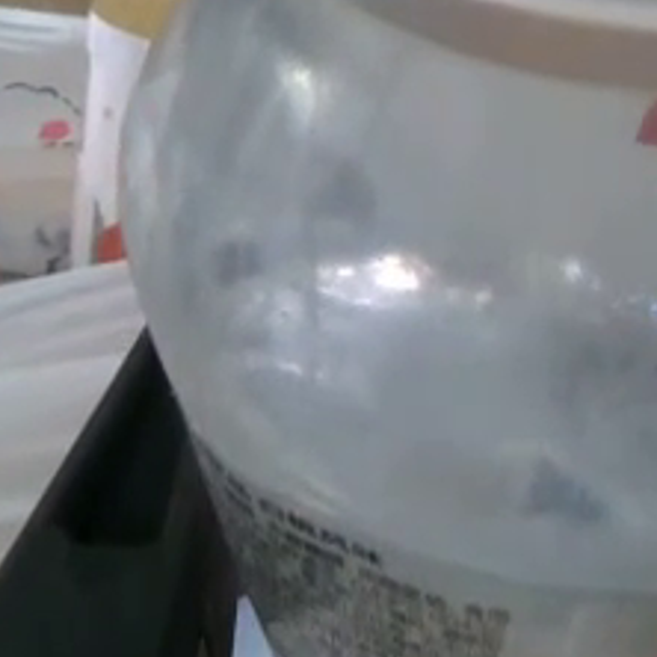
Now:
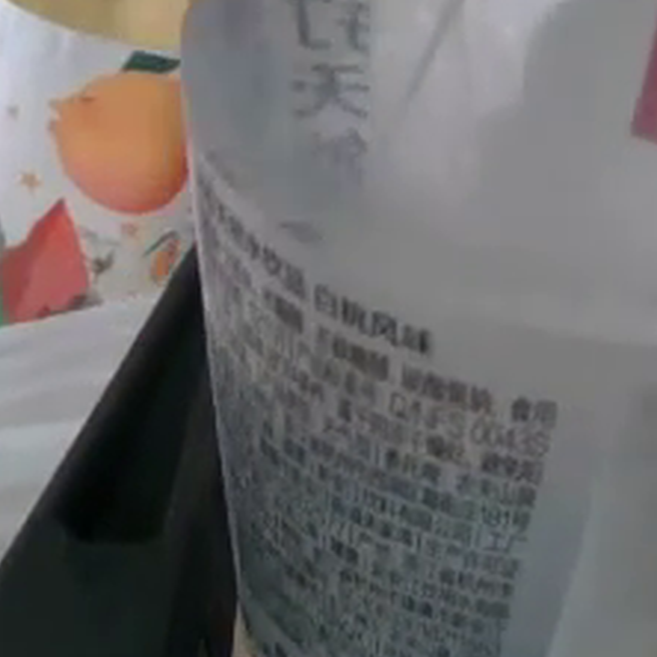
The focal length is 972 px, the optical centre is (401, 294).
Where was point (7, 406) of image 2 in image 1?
[110, 334]
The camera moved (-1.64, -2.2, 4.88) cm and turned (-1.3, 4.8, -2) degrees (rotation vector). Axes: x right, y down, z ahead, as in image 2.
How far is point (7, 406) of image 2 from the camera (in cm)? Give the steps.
Match in image 1: (110, 334)
Lens distortion: small
With the camera's turn undone = (110, 334) rotated by (1.3, -4.8, 2) degrees = (18, 301)
Disparity in y = 301 - 406 = -105 px
Pixels from centre = 301 - 294 = 7 px
Depth = (focal length * move down - pixels from centre * move ahead) / disparity = (972 * (-2.2) - 7 * 4.88) / (-105) = (-2138.4 - 34.16) / (-105) = -2172.56 / (-105) = 20.7 cm
